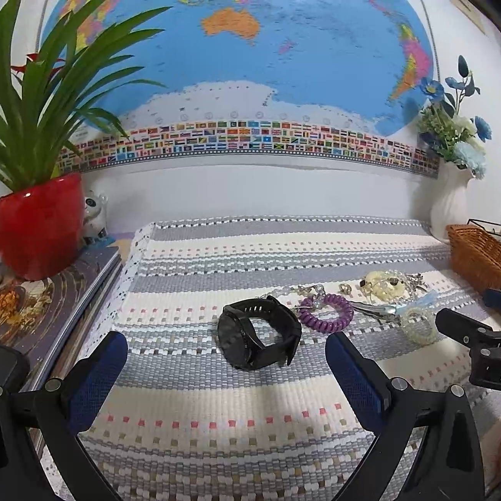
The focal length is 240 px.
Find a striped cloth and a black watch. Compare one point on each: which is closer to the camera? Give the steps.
Striped cloth: at (187, 427), depth: about 13.2 cm
Black watch: at (243, 348), depth: about 16.1 cm
Compare the depths: 13.2 < 16.1
Closer to the camera: striped cloth
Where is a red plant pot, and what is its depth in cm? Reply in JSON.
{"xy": [33, 227], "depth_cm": 19.3}
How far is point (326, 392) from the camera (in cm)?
14.9
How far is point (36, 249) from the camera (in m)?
0.207
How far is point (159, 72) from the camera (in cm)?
28.6
